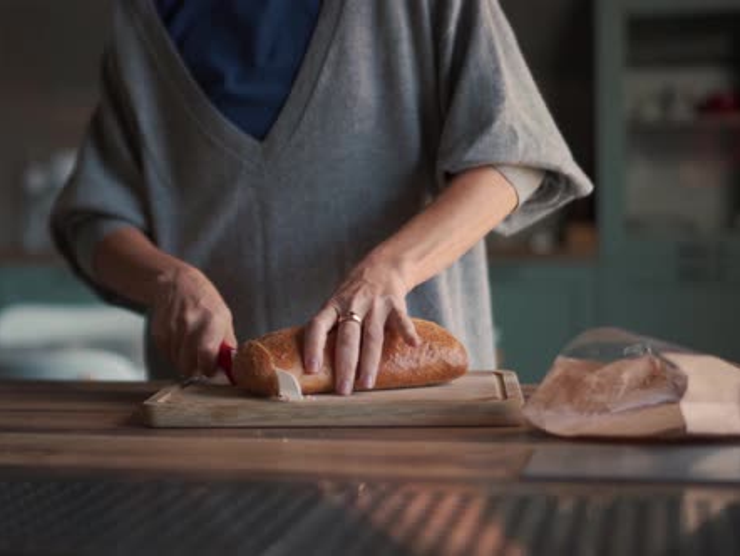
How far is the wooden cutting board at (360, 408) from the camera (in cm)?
96.8
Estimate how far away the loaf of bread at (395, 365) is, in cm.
105.9
